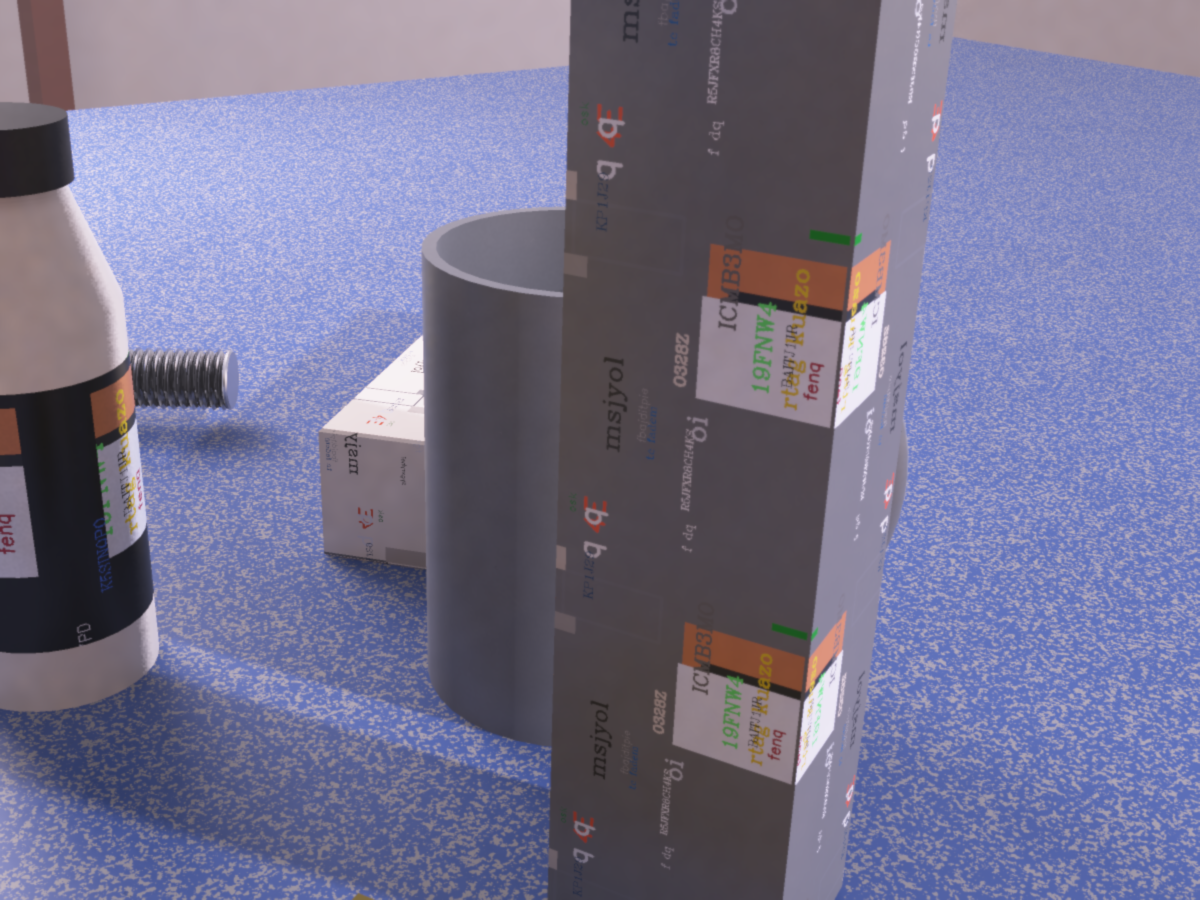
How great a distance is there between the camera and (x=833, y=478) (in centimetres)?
20.4

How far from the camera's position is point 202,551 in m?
0.387

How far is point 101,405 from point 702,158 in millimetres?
161

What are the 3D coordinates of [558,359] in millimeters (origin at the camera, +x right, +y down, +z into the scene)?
(-8, -17, 275)

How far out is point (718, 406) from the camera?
20.7 centimetres

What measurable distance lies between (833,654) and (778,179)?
7.8cm

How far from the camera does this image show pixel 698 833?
9.31 inches

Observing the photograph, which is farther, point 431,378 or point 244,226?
point 244,226

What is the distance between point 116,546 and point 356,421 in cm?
8.1

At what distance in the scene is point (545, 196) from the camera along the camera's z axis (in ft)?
2.497

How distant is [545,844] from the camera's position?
28.1cm

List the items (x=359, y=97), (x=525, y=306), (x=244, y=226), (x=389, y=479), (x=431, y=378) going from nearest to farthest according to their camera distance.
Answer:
1. (x=525, y=306)
2. (x=431, y=378)
3. (x=389, y=479)
4. (x=244, y=226)
5. (x=359, y=97)

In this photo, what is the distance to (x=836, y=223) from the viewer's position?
189 millimetres

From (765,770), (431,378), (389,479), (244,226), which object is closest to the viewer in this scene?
(765,770)

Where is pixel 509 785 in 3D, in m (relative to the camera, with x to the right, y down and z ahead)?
(-0.019, 0.070, 0.298)

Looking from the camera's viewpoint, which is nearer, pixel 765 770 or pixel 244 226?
pixel 765 770

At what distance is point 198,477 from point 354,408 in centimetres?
7.3

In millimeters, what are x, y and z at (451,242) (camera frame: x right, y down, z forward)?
(-32, -45, 313)

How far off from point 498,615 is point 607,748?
0.224ft

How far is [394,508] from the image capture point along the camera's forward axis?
0.375 m

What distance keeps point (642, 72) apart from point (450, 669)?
0.164 m

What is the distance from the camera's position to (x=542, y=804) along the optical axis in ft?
0.960
